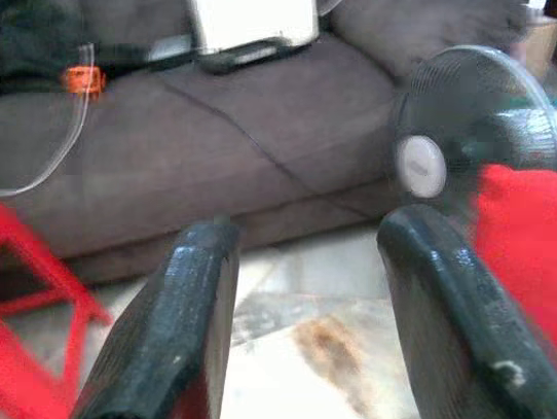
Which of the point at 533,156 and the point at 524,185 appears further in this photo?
the point at 533,156

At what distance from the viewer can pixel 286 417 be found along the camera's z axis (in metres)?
0.778

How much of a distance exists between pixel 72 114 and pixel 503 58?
2.692 ft

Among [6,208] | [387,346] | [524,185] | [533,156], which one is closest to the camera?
[524,185]

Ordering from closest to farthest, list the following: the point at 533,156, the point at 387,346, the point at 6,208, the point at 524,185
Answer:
the point at 524,185 → the point at 533,156 → the point at 6,208 → the point at 387,346

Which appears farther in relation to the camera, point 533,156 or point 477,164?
point 477,164

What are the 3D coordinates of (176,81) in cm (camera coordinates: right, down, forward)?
(-22.1, -27.5, 89.6)

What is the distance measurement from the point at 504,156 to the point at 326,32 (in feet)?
2.204

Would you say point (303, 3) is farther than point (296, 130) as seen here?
Yes

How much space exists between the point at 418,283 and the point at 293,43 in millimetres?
958

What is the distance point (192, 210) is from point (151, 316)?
0.813m

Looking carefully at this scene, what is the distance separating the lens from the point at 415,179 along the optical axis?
0.676 m

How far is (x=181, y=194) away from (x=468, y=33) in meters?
0.623

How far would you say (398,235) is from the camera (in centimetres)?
9.2

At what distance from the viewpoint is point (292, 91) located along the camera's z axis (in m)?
0.846

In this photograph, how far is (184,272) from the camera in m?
0.069

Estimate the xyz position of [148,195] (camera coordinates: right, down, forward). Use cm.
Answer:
(-25.6, -2.8, 82.1)

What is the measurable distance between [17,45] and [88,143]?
1.244 ft

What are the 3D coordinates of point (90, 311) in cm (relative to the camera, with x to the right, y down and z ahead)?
(-41.0, 22.2, 91.1)

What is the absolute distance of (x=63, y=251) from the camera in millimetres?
857

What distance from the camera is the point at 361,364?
835 millimetres

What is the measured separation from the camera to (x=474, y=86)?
1.913 feet

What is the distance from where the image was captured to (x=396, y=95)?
82.8 cm
